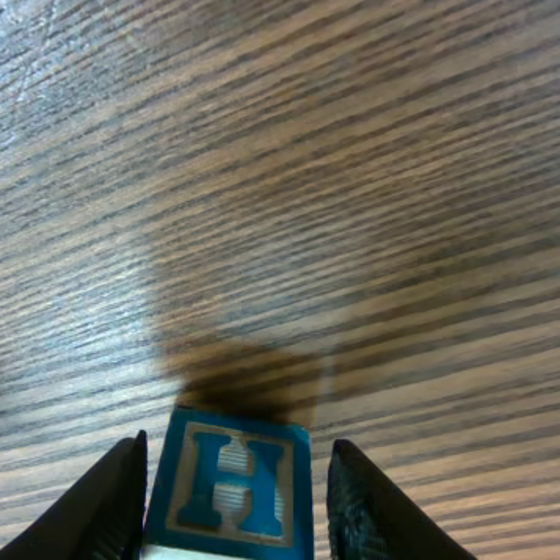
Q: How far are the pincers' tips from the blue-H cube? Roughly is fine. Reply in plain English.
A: Estimated at 12 millimetres.
